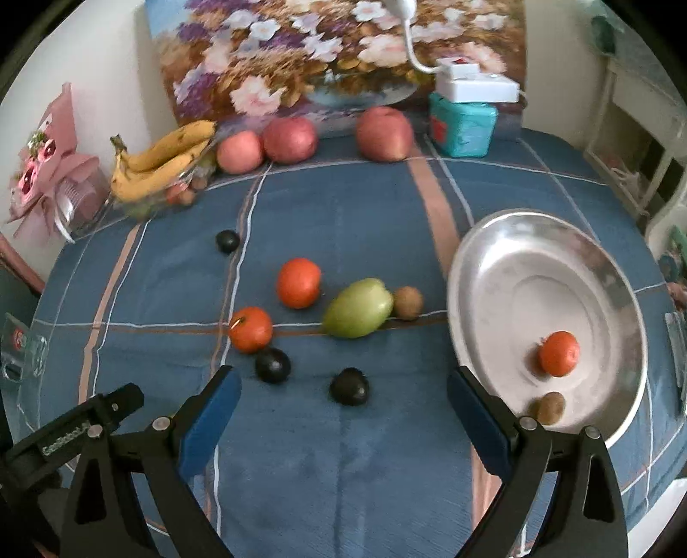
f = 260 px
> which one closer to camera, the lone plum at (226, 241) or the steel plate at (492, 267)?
the steel plate
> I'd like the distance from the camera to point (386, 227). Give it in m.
0.249m
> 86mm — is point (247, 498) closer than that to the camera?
no
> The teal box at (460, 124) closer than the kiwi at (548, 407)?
no
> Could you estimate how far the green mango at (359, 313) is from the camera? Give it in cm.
18.0cm
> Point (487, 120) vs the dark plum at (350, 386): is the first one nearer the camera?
no
